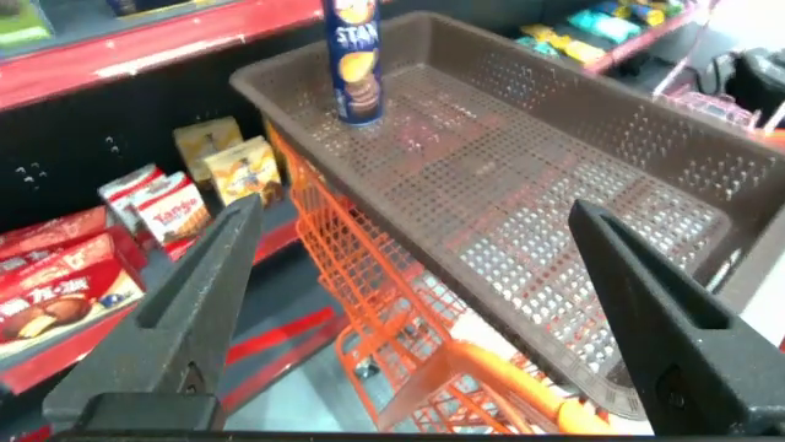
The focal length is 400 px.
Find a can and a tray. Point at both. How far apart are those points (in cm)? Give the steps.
Can: pixel (350, 62), depth ≈ 48.2 cm
Tray: pixel (508, 135), depth ≈ 52.3 cm
Gap across the image ≈ 22.0 cm
Depth gap = 52.3 - 48.2 = 4.1 cm
Distance = sqrt(gap across the image^2 + depth gap^2) = sqrt(22.0^2 + 4.1^2) = 22.4 cm
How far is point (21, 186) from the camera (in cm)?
67.4
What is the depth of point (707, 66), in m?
2.38
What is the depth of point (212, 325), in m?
0.08
